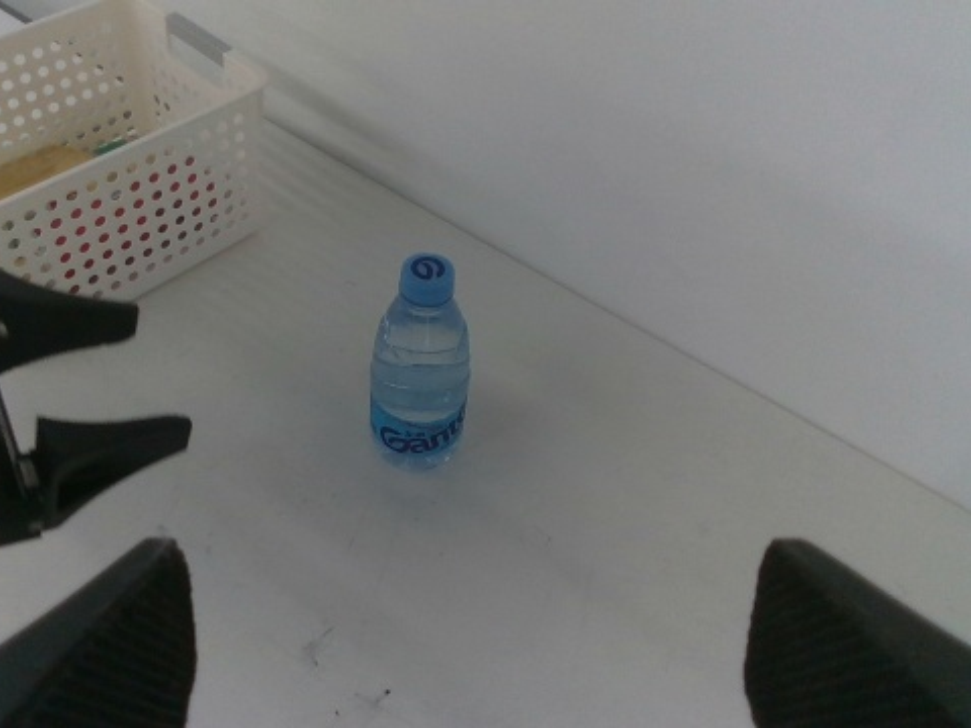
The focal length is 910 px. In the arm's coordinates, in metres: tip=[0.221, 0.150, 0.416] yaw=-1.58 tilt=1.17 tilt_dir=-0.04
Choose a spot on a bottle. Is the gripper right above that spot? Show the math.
Bottle: pixel (421, 385)
Going straight down, the gripper lands: below the picture
Offset right in the picture ≈ 0.013 m
Offset up in the picture ≈ 0.338 m
Picture right, in the arm's axes = (cos(yaw), sin(yaw)) = (cos(-1.58), sin(-1.58)) = (-0.009, -1.000)
Picture up, in the arm's axes = (-sin(yaw), cos(yaw)) = (1.000, -0.009)
Move = offset right × picture right + offset up × picture up = 0.013 × (-0.009, -1.000) + 0.338 × (1.000, -0.009) = (0.338, -0.016) m
Target = tip + move = (0.221, 0.150) + (0.338, -0.016) = (0.559, 0.134) m
Length of the move = √(0.338² + (-0.016)²) = 0.338 m
Lined up (within 0.02 m)? 0.338 ≥ 0.02, so no
